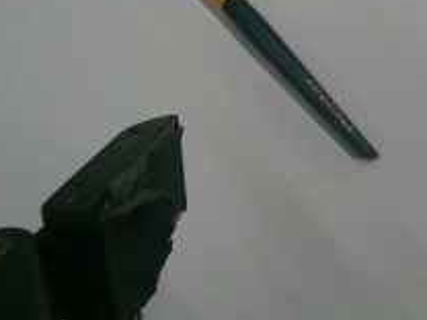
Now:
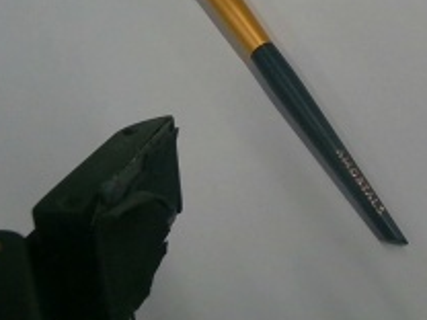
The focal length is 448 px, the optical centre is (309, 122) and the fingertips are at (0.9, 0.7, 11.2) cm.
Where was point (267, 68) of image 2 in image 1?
[238, 17]
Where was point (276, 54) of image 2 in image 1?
[245, 4]
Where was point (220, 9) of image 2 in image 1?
out of view
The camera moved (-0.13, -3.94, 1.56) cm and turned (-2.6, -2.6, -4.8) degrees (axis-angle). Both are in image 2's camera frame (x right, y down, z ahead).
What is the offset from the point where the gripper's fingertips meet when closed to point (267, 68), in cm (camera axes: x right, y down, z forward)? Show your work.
In image 1: (238, 17)
Lens distortion: small
Without the rotation = (238, 17) rotated by (2.6, 2.6, 4.8) degrees = (268, -9)
Parallax in y = -9 − 68 = -77 px
Pixels from centre = -9 − 122 = -131 px
Depth = (focal length × move down − pixels from centre × move ahead) ÷ parallax = (448 × (-3.94) − (-131) × 1.56) ÷ (-77) = (-1765.12 − (-204.36)) ÷ (-77) = -1560.76 ÷ (-77) = 20.3 cm
Right of the camera = (x − centre x) × depth ÷ focal length = (267 − 309) × 20.3 ÷ 448 = -1.9 cm
Down from the camera = (y − centre y) × depth ÷ focal length = (68 − 122) × 20.3 ÷ 448 = -2.4 cm
Offset = (right, down, depth) − fingertips = (-1.9, -2.4, 20.3) − (0.9, 0.7, 11.2) = (-2.8, -3.1, 9.1) cm
If I closed now, would that point be between the fingertips? no
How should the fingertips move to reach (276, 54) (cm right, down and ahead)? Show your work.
In image 1: (245, 4)
Lens distortion: small
Without the rotation = (245, 4) rotated by (2.6, 2.6, 4.8) degrees = (276, -22)
Parallax in y = -22 − 54 = -76 px
Pixels from centre = -22 − 122 = -144 px
Depth = (focal length × move down − pixels from centre × move ahead) ÷ parallax = (448 × (-3.94) − (-144) × 1.56) ÷ (-76) = (-1765.12 − (-224.64)) ÷ (-76) = -1540.48 ÷ (-76) = 20.3 cm
Right of the camera = (x − centre x) × depth ÷ focal length = (276 − 309) × 20.3 ÷ 448 = -1.5 cm
Down from the camera = (y − centre y) × depth ÷ focal length = (54 − 122) × 20.3 ÷ 448 = -3.1 cm
Offset = (right, down, depth) − fingertips = (-1.5, -3.1, 20.3) − (0.9, 0.7, 11.2) = (-2.4, -3.8, 9.1) cm
If I closed now, would that point be between the fingertips? no
